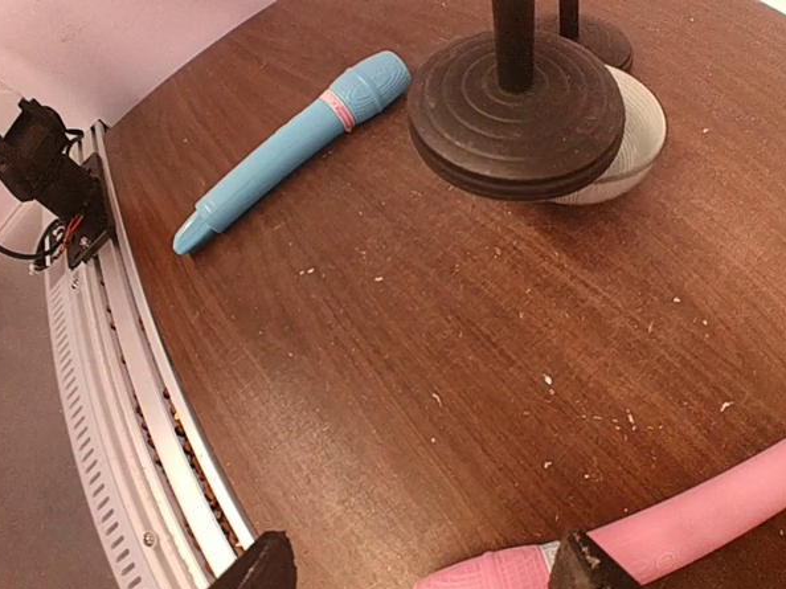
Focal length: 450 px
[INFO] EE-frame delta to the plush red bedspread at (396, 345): Can't see any plush red bedspread
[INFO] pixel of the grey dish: (635, 130)
